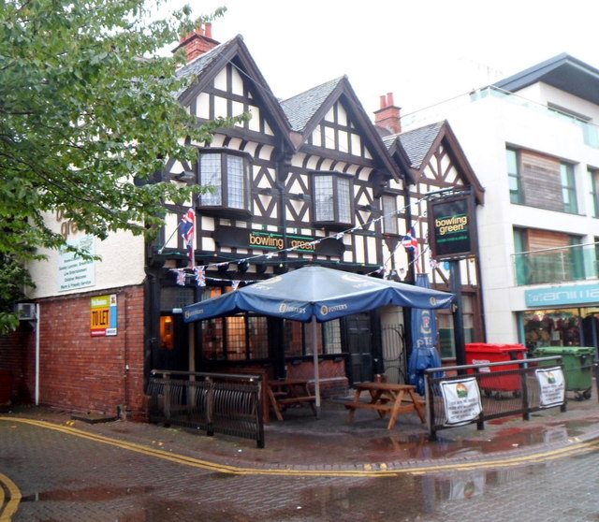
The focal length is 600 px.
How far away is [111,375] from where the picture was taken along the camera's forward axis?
13070 mm

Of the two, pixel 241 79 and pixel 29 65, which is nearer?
pixel 29 65

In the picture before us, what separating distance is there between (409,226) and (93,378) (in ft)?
32.4

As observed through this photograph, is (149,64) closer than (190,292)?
Yes

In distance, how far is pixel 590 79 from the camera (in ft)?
82.1

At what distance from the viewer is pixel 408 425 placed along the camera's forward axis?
11.0 m

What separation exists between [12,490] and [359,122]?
41.6 ft

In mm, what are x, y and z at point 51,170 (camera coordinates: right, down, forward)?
(-3355, -1224, 8164)

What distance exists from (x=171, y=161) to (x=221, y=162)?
4.00 ft

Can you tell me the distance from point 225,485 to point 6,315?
3403mm

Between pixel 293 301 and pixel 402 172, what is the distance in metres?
9.42

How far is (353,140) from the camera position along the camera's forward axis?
16938mm

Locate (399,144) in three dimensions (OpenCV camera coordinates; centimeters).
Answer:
(294, -344, 1778)

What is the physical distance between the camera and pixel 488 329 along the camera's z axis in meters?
20.1

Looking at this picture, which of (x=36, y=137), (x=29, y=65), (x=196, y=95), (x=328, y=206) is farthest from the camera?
(x=328, y=206)

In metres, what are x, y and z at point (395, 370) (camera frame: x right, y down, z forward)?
(2.76, 3.16, 17.31)

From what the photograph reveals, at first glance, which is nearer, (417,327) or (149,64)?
(149,64)

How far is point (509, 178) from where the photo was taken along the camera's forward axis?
20.5 m

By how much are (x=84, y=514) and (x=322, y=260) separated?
10.1 metres

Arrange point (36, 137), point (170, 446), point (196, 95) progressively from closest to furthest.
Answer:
point (36, 137) → point (170, 446) → point (196, 95)

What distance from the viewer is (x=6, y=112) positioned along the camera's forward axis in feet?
23.6

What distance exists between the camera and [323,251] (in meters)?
15.6

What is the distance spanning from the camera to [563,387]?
11844 mm
